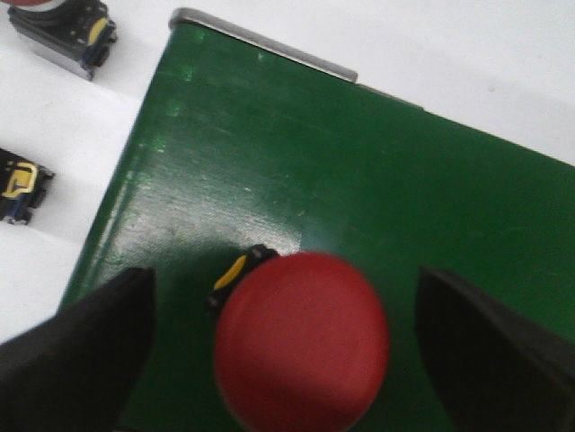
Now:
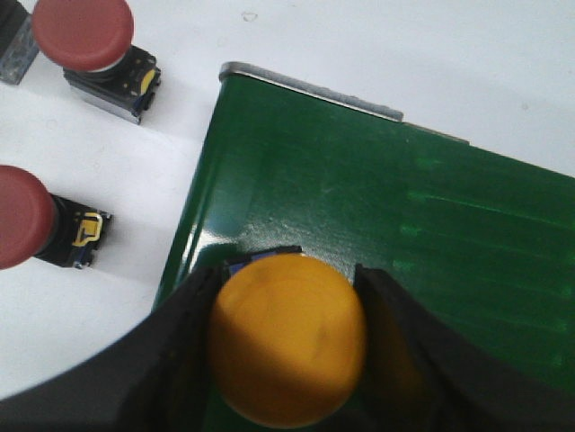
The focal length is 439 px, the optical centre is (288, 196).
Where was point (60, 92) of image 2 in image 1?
[10, 43]
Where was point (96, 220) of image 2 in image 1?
[30, 171]
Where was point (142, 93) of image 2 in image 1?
[91, 42]
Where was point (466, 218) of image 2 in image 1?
[416, 184]
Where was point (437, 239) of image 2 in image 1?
[384, 204]
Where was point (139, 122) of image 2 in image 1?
[91, 79]
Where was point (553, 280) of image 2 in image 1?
[502, 252]
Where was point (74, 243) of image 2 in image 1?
[4, 194]
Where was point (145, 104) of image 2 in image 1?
[96, 59]
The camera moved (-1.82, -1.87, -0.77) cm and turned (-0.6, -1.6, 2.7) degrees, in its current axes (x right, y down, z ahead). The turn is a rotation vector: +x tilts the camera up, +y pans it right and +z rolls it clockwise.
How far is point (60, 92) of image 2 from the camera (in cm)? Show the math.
Match in image 1: (10, 43)
Lens distortion: small
Without the rotation = (10, 43) rotated by (0.6, 1.6, -2.7) degrees = (19, 53)
Disparity in x = 19 - 60 = -41 px
Pixels from centre = 19 - 288 = -269 px
Depth = (focal length * move right - pixels from centre * move ahead) / disparity = (439 * (-1.82) - (-269) * (-0.77)) / (-41) = (-798.98 - 207.13) / (-41) = -1006.11 / (-41) = 24.5 cm
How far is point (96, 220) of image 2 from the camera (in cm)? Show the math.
Match in image 1: (30, 171)
Lens distortion: small
Without the rotation = (30, 171) rotated by (0.6, 1.6, -2.7) degrees = (45, 179)
Disparity in x = 45 - 96 = -51 px
Pixels from centre = 45 - 288 = -243 px
Depth = (focal length * move right - pixels from centre * move ahead) / disparity = (439 * (-1.82) - (-243) * (-0.77)) / (-51) = (-798.98 - 187.11) / (-51) = -986.09 / (-51) = 19.3 cm
